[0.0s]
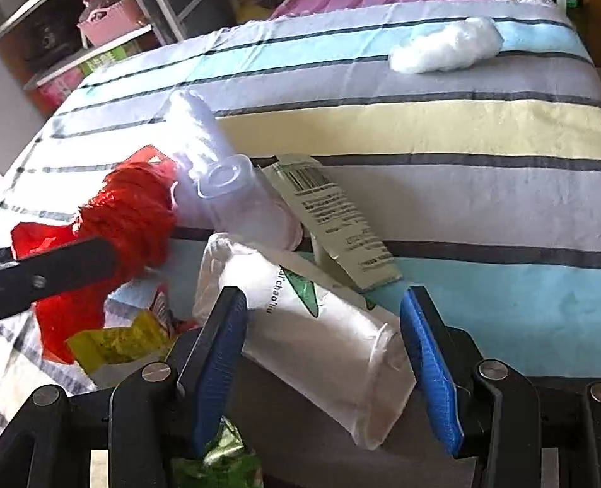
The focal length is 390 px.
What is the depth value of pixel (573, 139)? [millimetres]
153 millimeters.
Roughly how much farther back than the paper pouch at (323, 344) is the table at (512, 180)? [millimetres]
Something like 44 millimeters.
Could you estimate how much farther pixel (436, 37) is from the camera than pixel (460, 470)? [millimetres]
Close to 98 millimeters.
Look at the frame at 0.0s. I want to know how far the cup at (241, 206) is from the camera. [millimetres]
Estimated at 166 millimeters.
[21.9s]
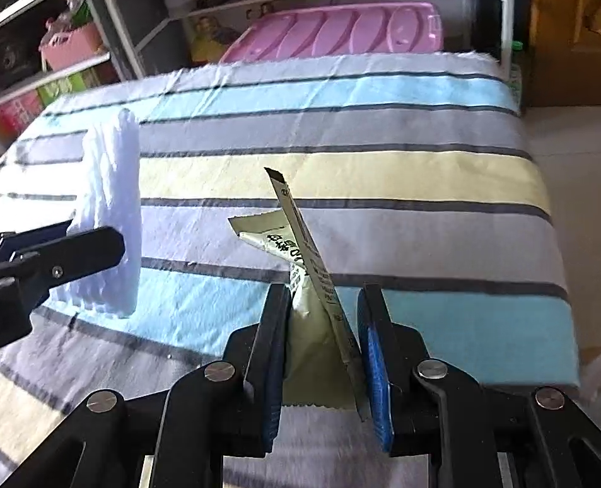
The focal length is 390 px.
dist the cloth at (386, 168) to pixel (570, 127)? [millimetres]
Roughly 1063 millimeters in a straight line.
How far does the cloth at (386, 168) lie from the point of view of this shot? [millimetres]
About 233 millimeters from the camera.
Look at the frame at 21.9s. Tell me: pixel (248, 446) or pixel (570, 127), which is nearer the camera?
Pixel (248, 446).
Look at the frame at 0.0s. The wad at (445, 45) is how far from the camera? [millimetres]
199 millimeters.
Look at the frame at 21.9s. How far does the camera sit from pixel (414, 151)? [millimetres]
It's 238 millimeters away.
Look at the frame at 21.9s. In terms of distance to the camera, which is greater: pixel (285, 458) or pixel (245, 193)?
Pixel (245, 193), by depth.
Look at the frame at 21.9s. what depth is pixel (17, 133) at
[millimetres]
The camera is 1164 millimeters from pixel (17, 133).
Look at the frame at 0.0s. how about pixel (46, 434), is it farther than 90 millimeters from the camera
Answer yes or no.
No
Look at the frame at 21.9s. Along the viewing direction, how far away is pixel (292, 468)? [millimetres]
The depth is 139 millimeters.
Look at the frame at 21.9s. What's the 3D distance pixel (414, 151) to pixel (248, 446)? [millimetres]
About 212 millimeters apart.
